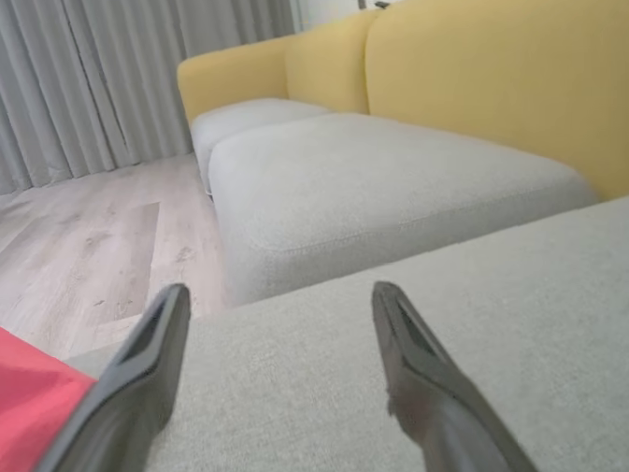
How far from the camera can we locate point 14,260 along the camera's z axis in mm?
1792

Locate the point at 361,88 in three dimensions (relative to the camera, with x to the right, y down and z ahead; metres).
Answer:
(0.167, -0.532, 1.695)

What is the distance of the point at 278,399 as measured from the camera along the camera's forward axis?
0.904 ft

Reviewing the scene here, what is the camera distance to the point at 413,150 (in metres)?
0.888

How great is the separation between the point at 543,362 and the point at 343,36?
1678 millimetres

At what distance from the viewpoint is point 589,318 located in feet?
0.994

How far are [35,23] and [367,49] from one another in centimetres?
265.6

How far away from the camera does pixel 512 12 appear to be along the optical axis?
0.897 m

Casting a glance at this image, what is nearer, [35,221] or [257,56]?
[35,221]

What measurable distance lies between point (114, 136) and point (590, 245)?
11.534ft

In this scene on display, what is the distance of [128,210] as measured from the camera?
2.200m

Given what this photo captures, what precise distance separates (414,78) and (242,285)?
2.888ft

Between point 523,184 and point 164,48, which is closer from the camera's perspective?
point 523,184

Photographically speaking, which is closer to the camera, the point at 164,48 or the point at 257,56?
the point at 257,56

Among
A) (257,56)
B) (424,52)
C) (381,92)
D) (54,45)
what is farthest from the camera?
(54,45)

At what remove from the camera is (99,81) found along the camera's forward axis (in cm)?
323.6

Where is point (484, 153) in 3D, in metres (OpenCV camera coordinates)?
(0.294, -0.142, 0.823)

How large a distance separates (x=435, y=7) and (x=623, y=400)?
1146 mm

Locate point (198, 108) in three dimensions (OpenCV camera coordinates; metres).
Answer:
(-0.730, -0.802, 2.875)

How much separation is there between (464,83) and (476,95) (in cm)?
5.3

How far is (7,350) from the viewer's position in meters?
0.260

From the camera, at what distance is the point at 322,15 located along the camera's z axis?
2.802 m

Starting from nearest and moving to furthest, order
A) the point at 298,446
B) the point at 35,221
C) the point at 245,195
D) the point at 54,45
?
the point at 298,446, the point at 245,195, the point at 35,221, the point at 54,45
